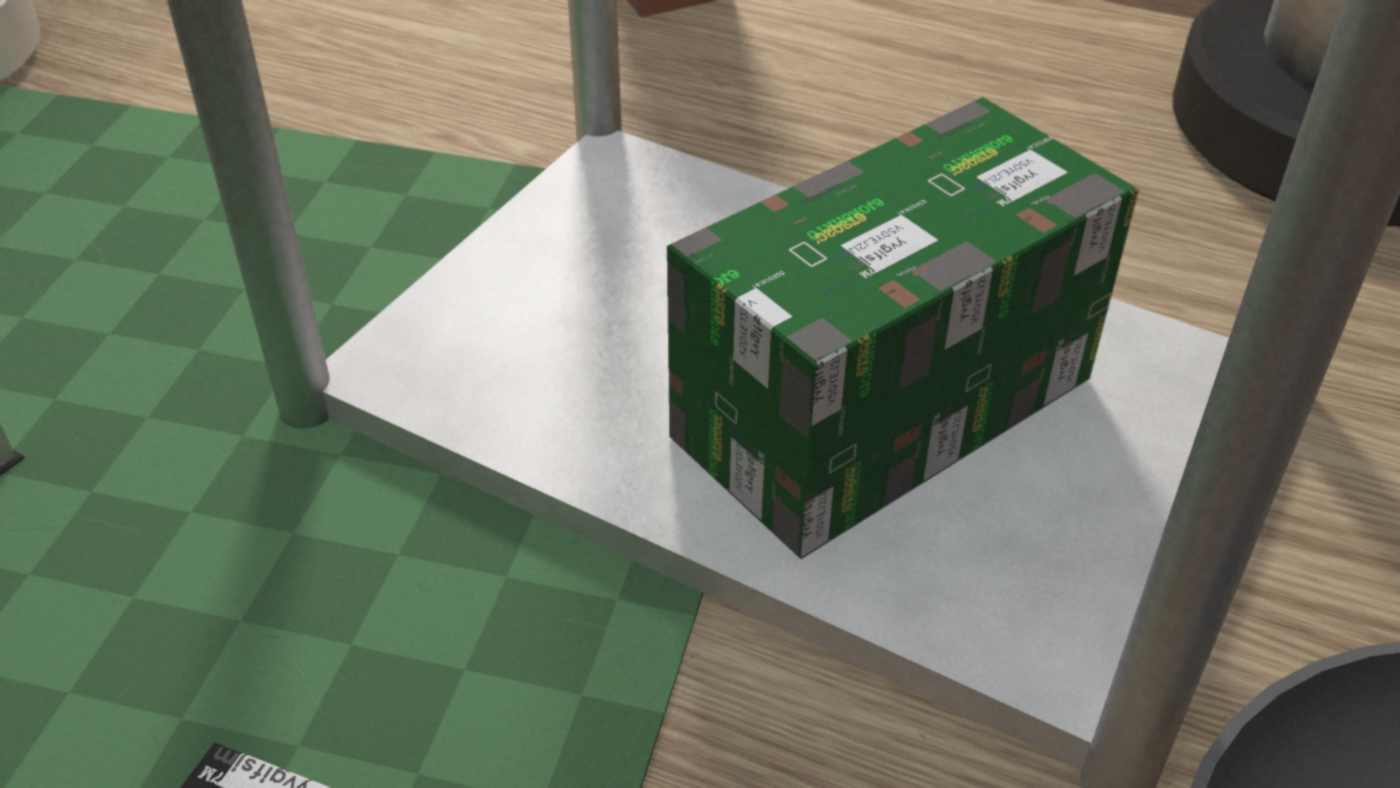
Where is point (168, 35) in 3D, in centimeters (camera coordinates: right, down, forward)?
(-23.5, -15.9, 64.3)

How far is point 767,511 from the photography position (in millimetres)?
411

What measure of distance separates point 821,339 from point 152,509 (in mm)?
214

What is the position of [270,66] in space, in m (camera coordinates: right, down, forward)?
(-0.185, -0.141, 0.624)

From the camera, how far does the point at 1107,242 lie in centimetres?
41.7

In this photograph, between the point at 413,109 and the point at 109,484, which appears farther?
the point at 413,109

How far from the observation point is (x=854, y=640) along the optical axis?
15.39 inches

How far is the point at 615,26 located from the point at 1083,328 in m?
0.210

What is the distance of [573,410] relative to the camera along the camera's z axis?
1.480 feet

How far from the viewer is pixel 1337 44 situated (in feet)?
0.733

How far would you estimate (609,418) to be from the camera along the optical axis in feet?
1.472

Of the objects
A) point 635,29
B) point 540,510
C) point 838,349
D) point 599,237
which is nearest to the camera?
point 838,349

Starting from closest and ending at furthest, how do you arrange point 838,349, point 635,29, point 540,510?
point 838,349 < point 540,510 < point 635,29

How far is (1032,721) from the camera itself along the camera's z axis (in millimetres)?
372

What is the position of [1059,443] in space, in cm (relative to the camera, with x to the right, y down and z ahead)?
(10.9, 1.5, 44.2)

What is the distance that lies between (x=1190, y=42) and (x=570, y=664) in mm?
365

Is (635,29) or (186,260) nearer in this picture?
(186,260)

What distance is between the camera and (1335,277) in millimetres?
244

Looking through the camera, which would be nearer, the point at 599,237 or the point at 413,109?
the point at 599,237

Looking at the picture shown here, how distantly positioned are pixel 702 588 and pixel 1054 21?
0.366m

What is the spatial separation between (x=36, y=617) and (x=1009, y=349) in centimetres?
28.5

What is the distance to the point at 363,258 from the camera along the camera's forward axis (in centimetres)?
52.5

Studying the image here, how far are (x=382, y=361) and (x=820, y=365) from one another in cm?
17.1
